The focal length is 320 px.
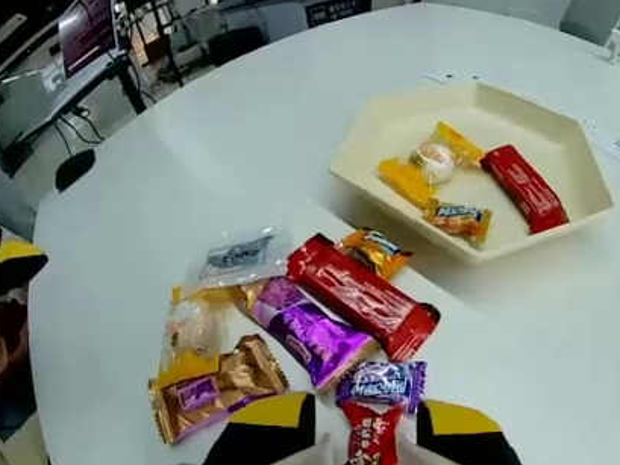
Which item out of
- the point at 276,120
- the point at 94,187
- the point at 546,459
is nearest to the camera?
the point at 546,459

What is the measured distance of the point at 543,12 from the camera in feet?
4.543

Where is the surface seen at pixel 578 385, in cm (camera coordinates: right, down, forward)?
(13.4, 7.8, 10.5)

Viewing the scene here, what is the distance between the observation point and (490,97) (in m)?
0.254

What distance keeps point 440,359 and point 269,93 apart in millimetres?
397

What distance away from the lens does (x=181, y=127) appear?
41.6cm

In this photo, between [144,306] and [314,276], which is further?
[144,306]

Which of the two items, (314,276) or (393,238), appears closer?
(314,276)

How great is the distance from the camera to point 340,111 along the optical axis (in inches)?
12.94

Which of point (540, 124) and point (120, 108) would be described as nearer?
point (540, 124)

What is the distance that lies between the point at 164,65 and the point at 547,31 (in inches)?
169.33

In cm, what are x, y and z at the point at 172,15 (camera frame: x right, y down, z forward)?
(-206.5, -302.6, 341.7)

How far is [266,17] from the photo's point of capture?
1.982m

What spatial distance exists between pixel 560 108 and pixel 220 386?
0.419 metres

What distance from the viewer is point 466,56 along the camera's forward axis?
397 millimetres

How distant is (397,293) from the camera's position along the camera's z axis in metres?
0.159

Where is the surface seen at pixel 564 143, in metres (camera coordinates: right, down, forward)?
(0.217, -0.084, 0.205)

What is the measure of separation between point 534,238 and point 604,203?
0.076 meters

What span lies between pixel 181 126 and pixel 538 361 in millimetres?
482

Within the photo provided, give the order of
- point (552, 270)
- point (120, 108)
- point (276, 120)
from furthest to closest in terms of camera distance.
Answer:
point (120, 108), point (276, 120), point (552, 270)

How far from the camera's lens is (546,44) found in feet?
1.418

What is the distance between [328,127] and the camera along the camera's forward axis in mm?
310

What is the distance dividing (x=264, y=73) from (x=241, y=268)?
411mm
